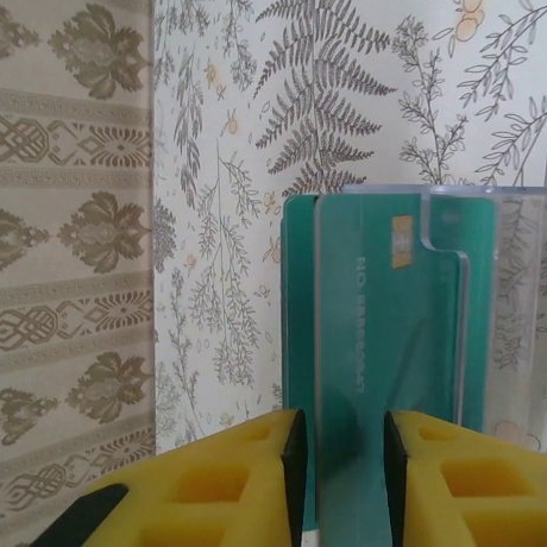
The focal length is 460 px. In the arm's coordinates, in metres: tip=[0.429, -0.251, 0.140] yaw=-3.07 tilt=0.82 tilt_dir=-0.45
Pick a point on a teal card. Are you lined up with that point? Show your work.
Teal card: at (362, 321)
Going straight down, the gripper lands at: (351, 428)
Gap right in the picture ≈ 0.001 m
Gap up in the picture ≈ 0.021 m
Picture right, in the arm's axes = (cos(yaw), sin(yaw)) = (cos(-3.07), sin(-3.07)) = (-0.997, -0.072)
Picture up, in the arm's axes = (-sin(yaw), cos(yaw)) = (0.072, -0.997)
Move = gap right * picture right + gap up * picture up = 0.001 * (-0.997, -0.072) + 0.021 * (0.072, -0.997) = (0.001, -0.021) m
New position = tip + move = (0.429, -0.251) + (0.001, -0.021) = (0.430, -0.272) m
Length of the move = sqrt(0.001^2 + (-0.021)^2) = 0.021 m
Lined up (within 0.02 m)? 0.021 >= 0.02, so no
